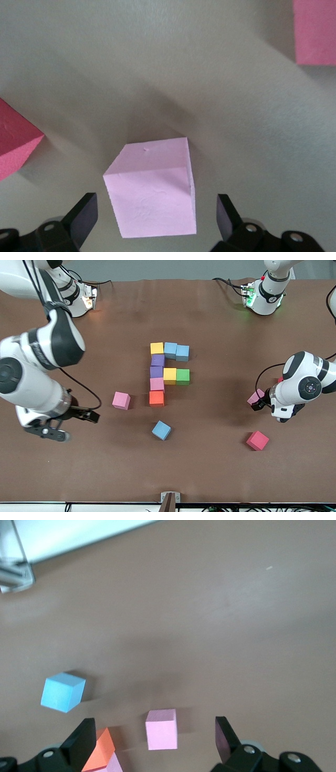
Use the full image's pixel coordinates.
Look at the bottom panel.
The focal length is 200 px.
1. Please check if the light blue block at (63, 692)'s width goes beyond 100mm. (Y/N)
N
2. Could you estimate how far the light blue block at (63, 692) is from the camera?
423mm
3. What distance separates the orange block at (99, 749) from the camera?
434mm
